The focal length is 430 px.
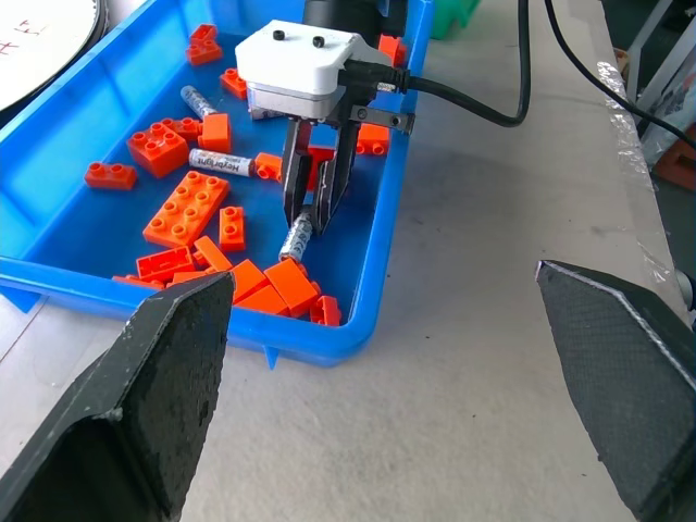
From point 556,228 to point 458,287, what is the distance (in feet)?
0.304

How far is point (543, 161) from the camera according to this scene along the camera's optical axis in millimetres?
344

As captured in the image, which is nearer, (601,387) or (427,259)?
(601,387)

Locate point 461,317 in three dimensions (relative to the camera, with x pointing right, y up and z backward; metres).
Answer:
(0.066, -0.032, -0.261)

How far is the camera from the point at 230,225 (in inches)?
10.35

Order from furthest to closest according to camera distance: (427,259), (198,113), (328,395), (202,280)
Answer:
1. (198,113)
2. (427,259)
3. (328,395)
4. (202,280)

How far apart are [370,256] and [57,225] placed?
0.686 feet

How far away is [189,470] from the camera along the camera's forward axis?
0.074 meters

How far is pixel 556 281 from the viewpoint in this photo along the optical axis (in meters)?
0.093

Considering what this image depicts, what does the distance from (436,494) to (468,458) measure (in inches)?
0.96

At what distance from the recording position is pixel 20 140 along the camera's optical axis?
0.780 feet

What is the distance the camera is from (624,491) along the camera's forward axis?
0.230ft

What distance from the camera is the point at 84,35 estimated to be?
0.398m

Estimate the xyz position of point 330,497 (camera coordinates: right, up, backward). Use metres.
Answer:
(-0.011, -0.112, -0.203)

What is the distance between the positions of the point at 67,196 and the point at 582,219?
0.355m

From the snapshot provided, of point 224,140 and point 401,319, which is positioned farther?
point 224,140

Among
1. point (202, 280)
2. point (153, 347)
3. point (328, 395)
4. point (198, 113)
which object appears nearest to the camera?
point (153, 347)

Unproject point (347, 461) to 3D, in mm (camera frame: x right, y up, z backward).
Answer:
(-3, -99, -213)

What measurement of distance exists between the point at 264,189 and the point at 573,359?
24.8cm

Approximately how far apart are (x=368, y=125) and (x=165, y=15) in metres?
0.192

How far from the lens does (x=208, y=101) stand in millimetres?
336

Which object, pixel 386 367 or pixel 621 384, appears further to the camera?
pixel 386 367

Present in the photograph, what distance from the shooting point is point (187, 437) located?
0.072 meters
